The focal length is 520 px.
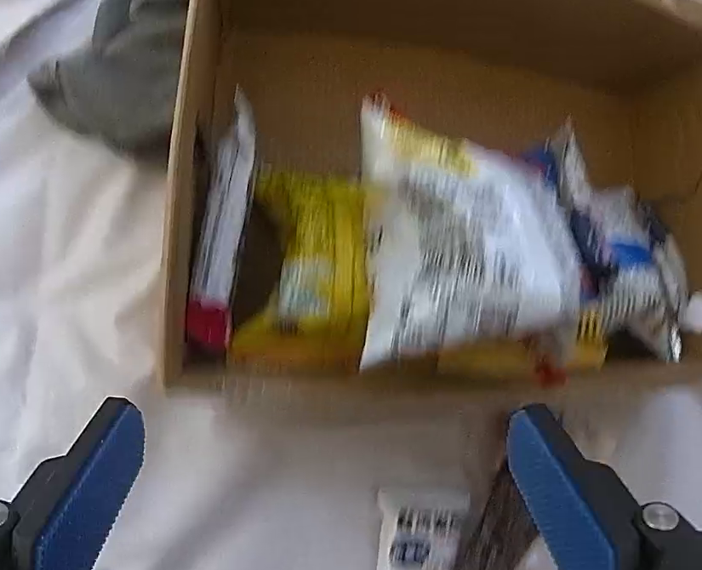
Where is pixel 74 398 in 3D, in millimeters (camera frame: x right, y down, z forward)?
(-124, 53, 210)

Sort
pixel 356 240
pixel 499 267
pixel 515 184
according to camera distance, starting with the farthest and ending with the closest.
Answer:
pixel 356 240 → pixel 515 184 → pixel 499 267

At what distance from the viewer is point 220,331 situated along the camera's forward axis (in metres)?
0.189

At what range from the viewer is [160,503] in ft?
0.657

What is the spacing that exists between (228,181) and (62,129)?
157 mm

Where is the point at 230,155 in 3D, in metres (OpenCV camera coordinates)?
(-0.047, -0.051, 0.196)

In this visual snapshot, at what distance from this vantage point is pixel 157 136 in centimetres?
25.5

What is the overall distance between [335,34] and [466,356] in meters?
0.182

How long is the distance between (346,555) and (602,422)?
0.516 feet

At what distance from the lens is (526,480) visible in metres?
0.102

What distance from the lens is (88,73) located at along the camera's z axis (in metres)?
0.253

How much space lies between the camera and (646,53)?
0.247 m

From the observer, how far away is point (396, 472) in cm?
23.0

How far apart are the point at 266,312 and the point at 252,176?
0.177 feet

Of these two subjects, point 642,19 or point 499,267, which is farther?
point 642,19

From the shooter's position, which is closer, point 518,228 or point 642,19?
point 518,228

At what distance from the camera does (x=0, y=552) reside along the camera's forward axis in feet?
0.194

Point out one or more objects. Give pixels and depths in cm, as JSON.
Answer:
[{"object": "yellow pack", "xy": [313, 267], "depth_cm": 19.9}, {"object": "grey cloth", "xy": [126, 63], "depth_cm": 27.1}, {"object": "white chip bag", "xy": [458, 259], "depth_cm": 16.0}, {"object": "dark pack", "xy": [492, 556], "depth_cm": 20.0}]
